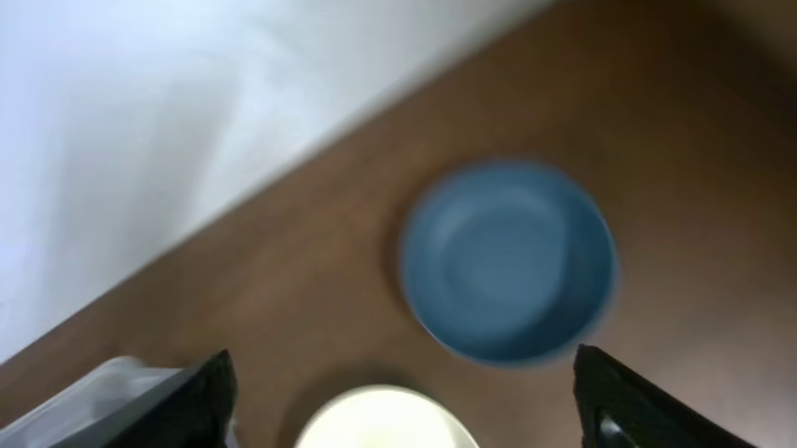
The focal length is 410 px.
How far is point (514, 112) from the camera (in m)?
0.465
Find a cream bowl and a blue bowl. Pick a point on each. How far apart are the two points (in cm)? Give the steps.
Cream bowl: at (387, 421), depth ≈ 41.7 cm
Blue bowl: at (509, 263), depth ≈ 42.7 cm
Offset across the image ≈ 20.8 cm
Depth offset = 42.7 − 41.7 = 1.0 cm
Straight-line distance = √(offset across the image² + depth offset²) = √(20.8² + 1.0²) = 20.8 cm
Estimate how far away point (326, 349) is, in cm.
45.6
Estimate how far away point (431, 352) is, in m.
0.426
